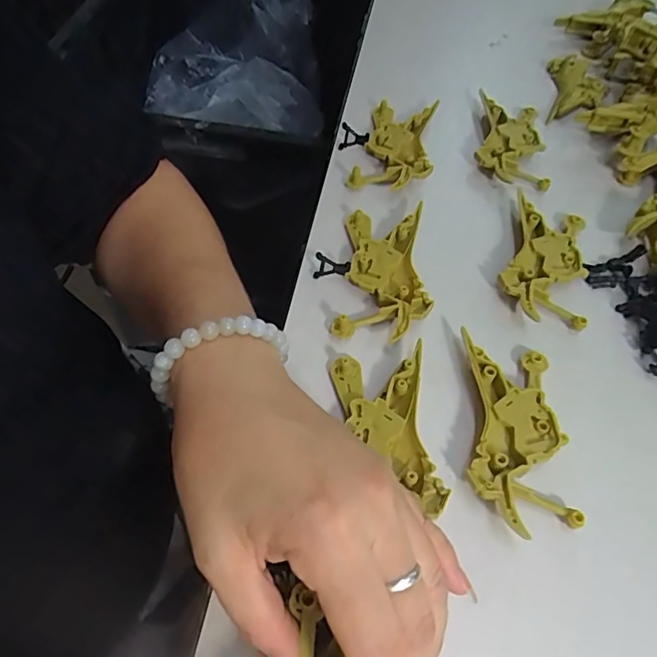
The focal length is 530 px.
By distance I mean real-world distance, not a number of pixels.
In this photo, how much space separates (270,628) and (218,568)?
0.027 metres

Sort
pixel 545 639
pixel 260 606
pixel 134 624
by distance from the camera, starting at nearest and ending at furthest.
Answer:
1. pixel 260 606
2. pixel 545 639
3. pixel 134 624

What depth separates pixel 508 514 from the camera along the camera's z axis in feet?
0.765

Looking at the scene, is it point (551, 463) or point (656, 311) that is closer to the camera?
point (551, 463)

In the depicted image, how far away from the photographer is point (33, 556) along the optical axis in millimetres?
296

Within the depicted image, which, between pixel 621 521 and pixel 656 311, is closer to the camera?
pixel 621 521

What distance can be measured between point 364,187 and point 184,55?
705 millimetres

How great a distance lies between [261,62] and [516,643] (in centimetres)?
84.2

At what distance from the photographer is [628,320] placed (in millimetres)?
312

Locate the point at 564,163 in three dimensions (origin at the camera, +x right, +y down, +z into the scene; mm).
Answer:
(178, -124, 398)

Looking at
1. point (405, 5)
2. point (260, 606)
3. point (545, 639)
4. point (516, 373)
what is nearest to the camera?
point (260, 606)

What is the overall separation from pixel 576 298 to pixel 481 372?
3.48 inches

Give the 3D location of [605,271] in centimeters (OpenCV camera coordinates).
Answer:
(17.1, -3.5, 32.6)

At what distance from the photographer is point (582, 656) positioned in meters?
0.217

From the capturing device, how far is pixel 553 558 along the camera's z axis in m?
0.237

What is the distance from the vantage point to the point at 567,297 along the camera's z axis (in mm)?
313

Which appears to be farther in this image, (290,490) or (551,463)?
(551,463)

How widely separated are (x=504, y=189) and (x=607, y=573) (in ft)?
0.806

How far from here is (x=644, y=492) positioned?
0.257 metres

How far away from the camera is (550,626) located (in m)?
0.222

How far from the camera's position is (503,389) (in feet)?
0.898

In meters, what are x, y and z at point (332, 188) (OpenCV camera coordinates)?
(0.002, -0.097, 0.366)

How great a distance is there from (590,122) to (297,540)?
0.375 metres
